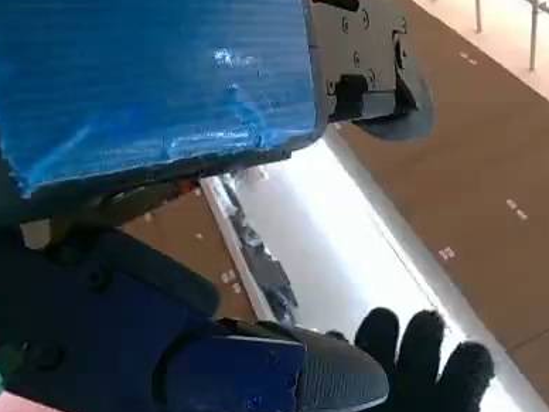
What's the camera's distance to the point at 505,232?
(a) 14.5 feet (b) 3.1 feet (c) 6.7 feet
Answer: c
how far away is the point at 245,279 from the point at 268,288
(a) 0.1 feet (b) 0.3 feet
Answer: b
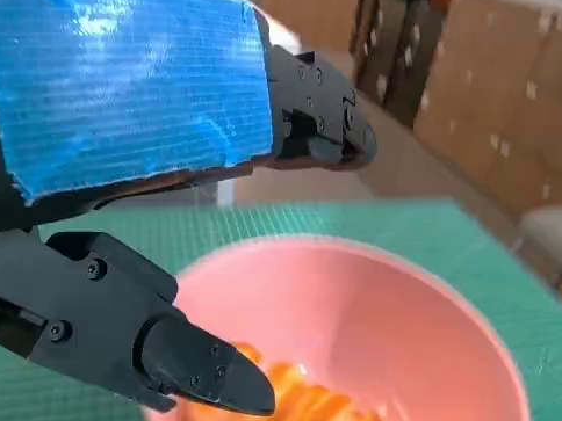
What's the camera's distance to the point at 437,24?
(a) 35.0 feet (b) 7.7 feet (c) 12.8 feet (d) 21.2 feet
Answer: b
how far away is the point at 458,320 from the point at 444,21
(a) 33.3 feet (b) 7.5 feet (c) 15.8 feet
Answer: b
